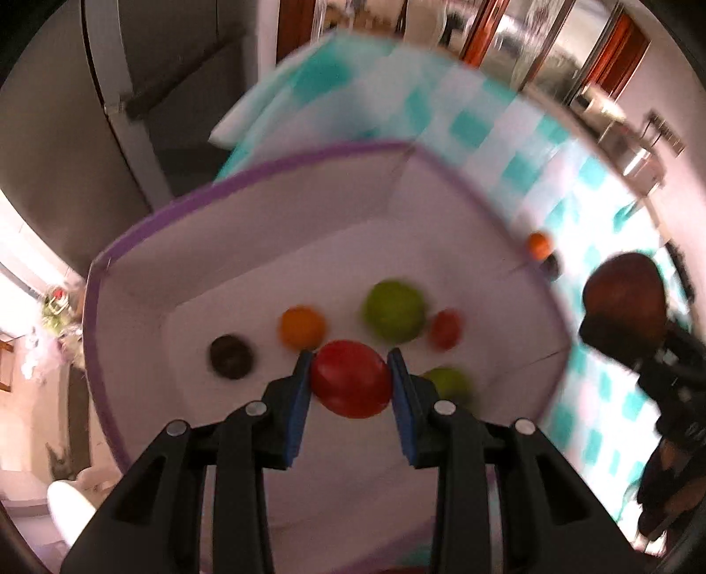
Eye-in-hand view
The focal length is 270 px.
Q1. Under the rule 'ignore the small round red fruit seen at (351, 381) unless it is the nearer of it and the round orange fruit seen at (302, 326) to the lens', is the small round red fruit seen at (351, 381) ignored?
A1. no

Q2. Sorting objects by depth in ascending order, with depth measured from the camera, which comes last, the large green fruit seen at (396, 307) or the small round red fruit seen at (351, 381)?
A2. the large green fruit

